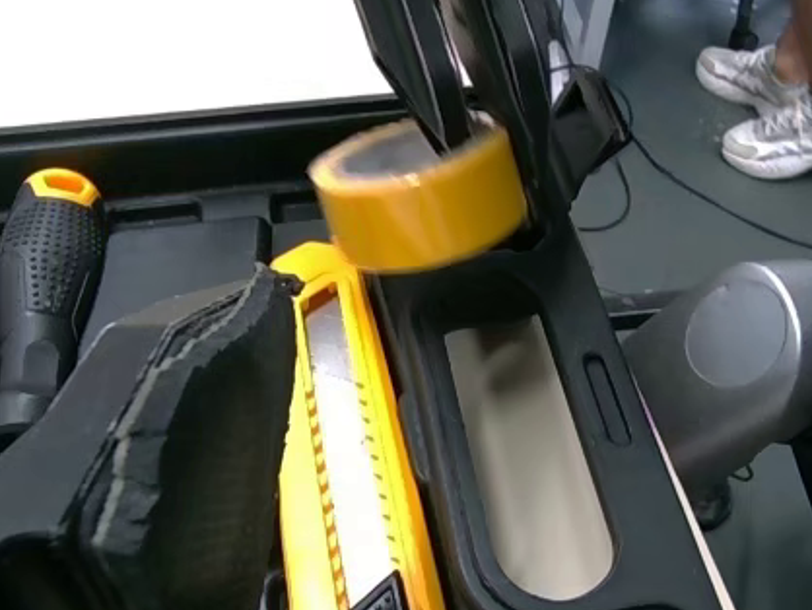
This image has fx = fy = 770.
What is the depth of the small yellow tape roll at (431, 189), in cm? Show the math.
True size ~ 4.4 cm
Edge pixels: (330, 221), (515, 164)
Size in pixels = sqrt((515 - 330)**2 + (221 - 164)**2) = 194 px
Distance = focal length * true size / size in pixels = 770 * 4.4 / 194 = 17.5 cm
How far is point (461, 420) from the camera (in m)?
0.19
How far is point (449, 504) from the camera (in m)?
0.18
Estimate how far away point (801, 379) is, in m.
0.37
